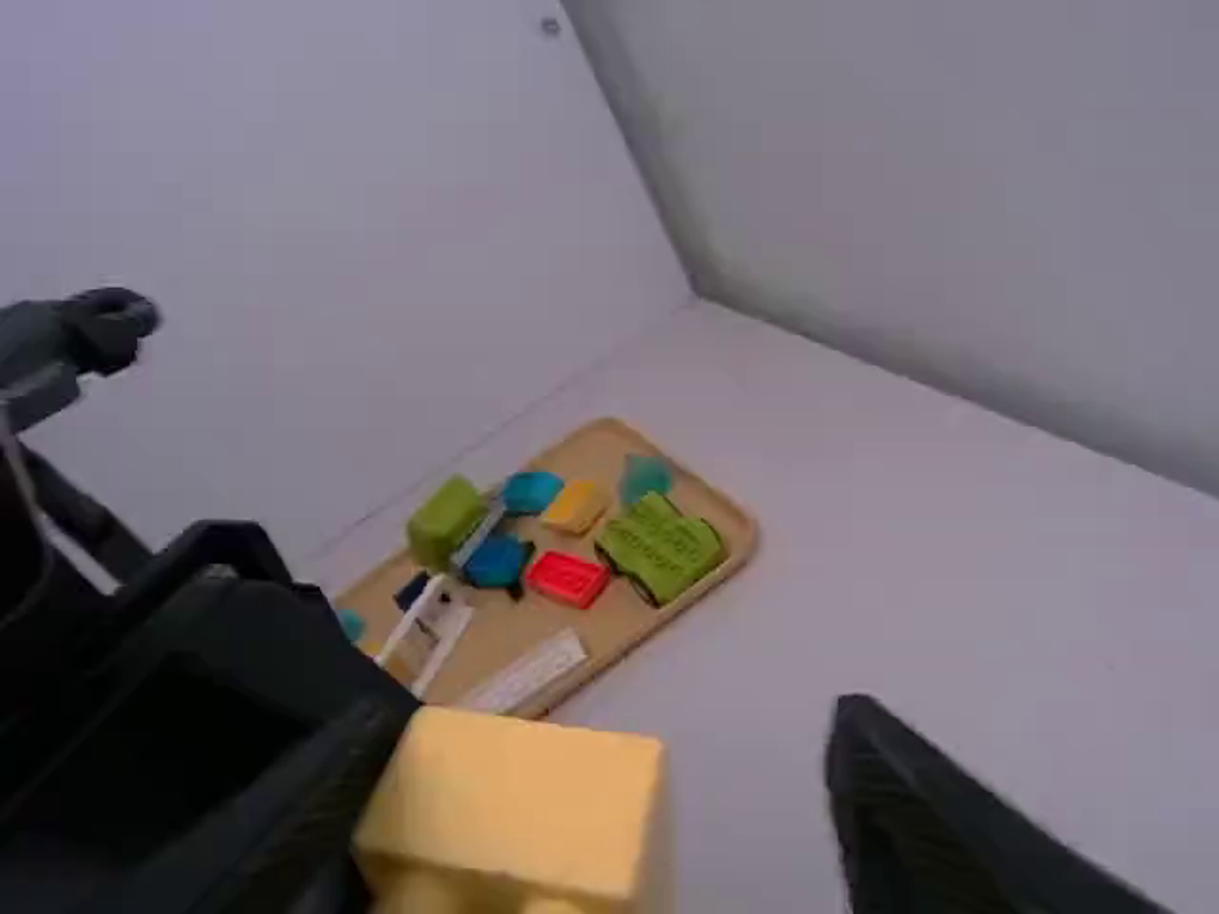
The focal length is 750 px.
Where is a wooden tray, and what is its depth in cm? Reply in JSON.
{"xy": [505, 627], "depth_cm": 53.3}
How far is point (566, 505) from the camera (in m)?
0.583
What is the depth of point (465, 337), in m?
0.758
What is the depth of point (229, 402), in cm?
69.8
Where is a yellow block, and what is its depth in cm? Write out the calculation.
Pixel: (578, 505)
Endpoints: (559, 530), (594, 485)
Apparent span = sqrt((594 - 559)^2 + (530 - 485)^2) = 57 px
Actual span: about 4.6 cm
Distance = focal length * actual span / apparent span = 750 * 4.6 / 57 = 60.5 cm
